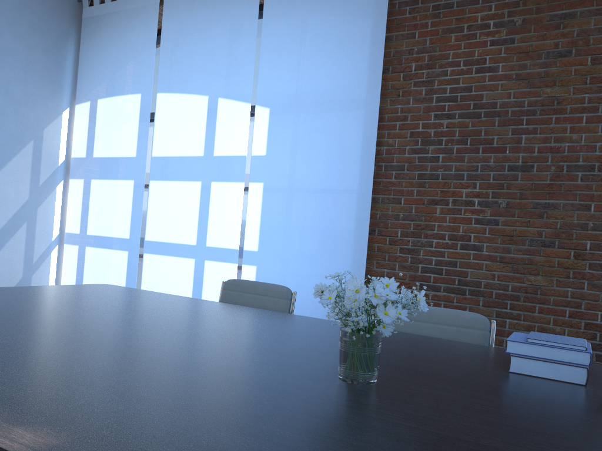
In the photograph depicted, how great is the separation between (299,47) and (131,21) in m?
2.20

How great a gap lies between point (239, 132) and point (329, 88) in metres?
0.97

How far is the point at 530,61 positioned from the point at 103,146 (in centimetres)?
434

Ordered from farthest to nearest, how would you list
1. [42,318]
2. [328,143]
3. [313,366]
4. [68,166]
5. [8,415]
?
1. [68,166]
2. [328,143]
3. [42,318]
4. [313,366]
5. [8,415]

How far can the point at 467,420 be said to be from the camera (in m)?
1.17

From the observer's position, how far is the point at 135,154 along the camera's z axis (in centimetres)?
551

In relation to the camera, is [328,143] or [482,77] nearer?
[482,77]

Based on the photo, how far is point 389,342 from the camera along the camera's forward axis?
2.09m

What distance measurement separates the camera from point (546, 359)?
5.53 feet

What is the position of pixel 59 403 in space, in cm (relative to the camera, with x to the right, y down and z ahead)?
(-49, 32, 106)

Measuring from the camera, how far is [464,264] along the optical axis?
388 centimetres

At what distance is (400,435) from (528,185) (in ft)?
10.2

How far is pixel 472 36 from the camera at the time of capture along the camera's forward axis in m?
3.91

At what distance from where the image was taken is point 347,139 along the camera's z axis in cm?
431

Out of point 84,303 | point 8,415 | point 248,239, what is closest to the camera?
point 8,415

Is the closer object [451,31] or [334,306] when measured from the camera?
[334,306]

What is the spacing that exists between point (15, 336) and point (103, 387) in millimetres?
631

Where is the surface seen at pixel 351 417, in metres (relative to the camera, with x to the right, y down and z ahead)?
(0.11, 0.37, 1.13)

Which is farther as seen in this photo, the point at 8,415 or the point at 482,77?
the point at 482,77

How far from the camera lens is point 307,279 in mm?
4444

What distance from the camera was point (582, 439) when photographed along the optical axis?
111 cm

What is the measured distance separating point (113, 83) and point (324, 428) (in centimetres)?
557

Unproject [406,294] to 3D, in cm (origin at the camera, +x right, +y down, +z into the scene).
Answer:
(31, 14, 153)
